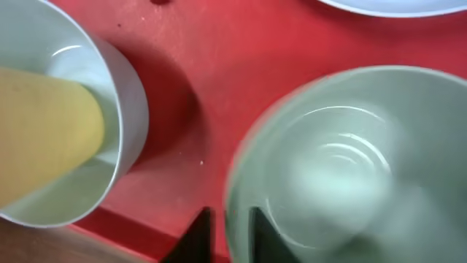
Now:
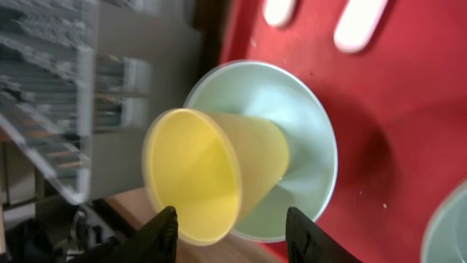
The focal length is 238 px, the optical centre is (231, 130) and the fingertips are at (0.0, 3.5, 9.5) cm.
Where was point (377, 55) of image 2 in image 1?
[184, 3]
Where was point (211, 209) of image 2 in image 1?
out of view
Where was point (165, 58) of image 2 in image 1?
out of view
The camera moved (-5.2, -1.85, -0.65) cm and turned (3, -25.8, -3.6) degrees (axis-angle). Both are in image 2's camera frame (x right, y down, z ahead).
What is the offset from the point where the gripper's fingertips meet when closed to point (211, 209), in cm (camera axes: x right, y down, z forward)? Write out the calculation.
In image 1: out of view, so can't triangulate
Depth ≈ 15.3 cm
Right of the camera = (x - centre x) × depth / focal length = (211 - 231) × 15.3 / 238 = -1.3 cm
Down from the camera = (y - centre y) × depth / focal length = (209 - 130) × 15.3 / 238 = 5.1 cm
From the fingertips = (right, down, depth) - fingertips = (-1.3, 5.1, 15.3) - (0.0, 3.5, 9.5) = (-1.3, 1.6, 5.8) cm
Between the fingers? no
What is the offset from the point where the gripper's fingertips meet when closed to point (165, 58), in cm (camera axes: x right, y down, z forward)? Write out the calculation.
In image 1: out of view, so can't triangulate
Depth ≈ 20.6 cm
Right of the camera = (x - centre x) × depth / focal length = (165 - 231) × 20.6 / 238 = -5.7 cm
Down from the camera = (y - centre y) × depth / focal length = (58 - 130) × 20.6 / 238 = -6.2 cm
From the fingertips = (right, down, depth) - fingertips = (-5.7, -6.2, 20.6) - (0.0, 3.5, 9.5) = (-5.7, -9.7, 11.1) cm
Between the fingers? no
